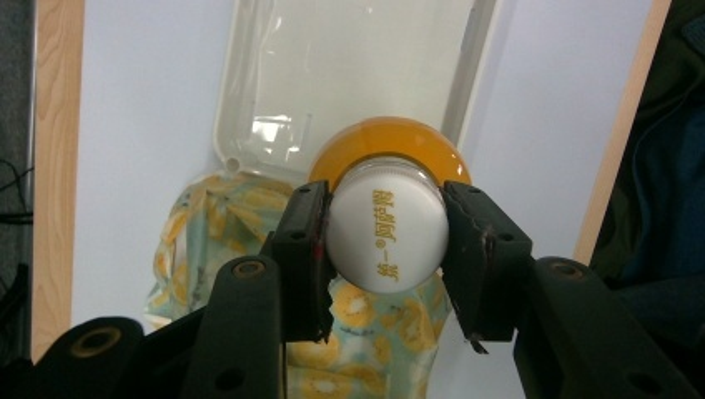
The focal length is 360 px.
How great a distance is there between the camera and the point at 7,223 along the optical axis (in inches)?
43.61

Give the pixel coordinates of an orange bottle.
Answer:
(391, 153)

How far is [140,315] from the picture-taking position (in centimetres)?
39.2

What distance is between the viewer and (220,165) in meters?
0.35

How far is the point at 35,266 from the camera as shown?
16.92 inches

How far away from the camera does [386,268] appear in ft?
0.30

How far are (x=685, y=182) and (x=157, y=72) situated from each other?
1.678 feet

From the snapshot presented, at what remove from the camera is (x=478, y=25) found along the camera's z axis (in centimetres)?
30.2

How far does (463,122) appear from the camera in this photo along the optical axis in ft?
1.01

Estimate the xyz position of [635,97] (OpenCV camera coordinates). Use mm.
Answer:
(238, -86, 301)

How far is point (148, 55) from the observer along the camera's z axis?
346 millimetres

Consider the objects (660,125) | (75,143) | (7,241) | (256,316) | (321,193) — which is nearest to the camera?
(256,316)

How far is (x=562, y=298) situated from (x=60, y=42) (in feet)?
1.63

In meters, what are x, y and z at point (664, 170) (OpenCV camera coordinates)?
(0.304, -0.029, 0.349)

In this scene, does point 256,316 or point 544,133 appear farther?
point 544,133

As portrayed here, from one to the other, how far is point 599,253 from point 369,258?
1.250 feet

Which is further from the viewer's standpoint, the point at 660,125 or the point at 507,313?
the point at 660,125

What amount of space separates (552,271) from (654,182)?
1.278 ft
